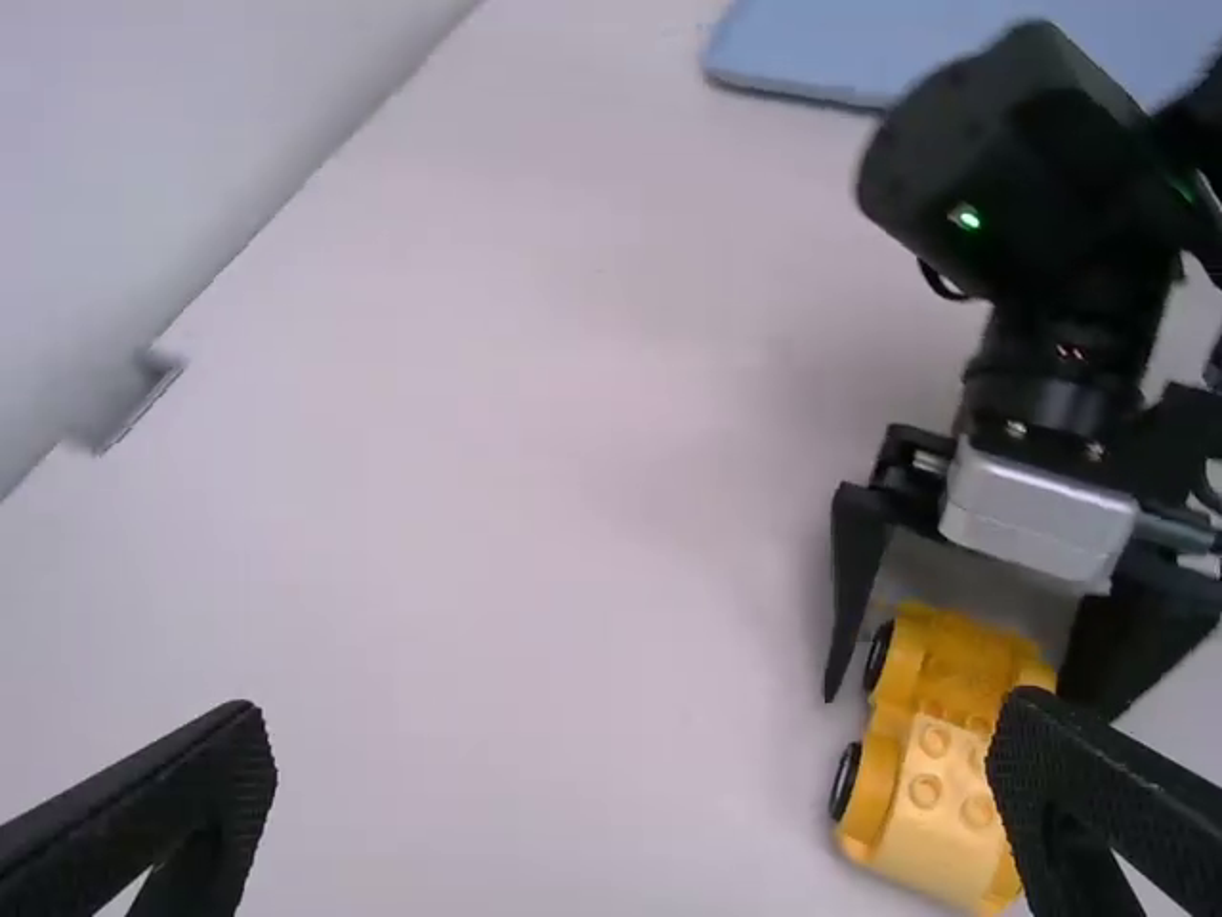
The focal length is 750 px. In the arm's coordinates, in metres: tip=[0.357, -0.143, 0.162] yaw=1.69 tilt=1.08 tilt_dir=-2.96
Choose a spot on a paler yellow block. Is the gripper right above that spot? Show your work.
Paler yellow block: pixel (913, 812)
Spot straight below the gripper: (690, 895)
Gap right in the picture ≈ 0.072 m
Gap up in the picture ≈ 0.018 m
Picture right, in the arm's axes = (cos(yaw), sin(yaw)) = (cos(1.69), sin(1.69)) = (-0.119, 0.993)
Picture up, in the arm's axes = (-sin(yaw), cos(yaw)) = (-0.993, -0.119)
Move = gap right * picture right + gap up * picture up = 0.072 * (-0.119, 0.993) + 0.018 * (-0.993, -0.119) = (-0.026, 0.069) m
New position = tip + move = (0.357, -0.143) + (-0.026, 0.069) = (0.331, -0.074) m
Distance to move = sqrt((-0.026)^2 + 0.069^2) = 0.074 m
Lined up (within 0.02 m)? 0.074 >= 0.02, so no
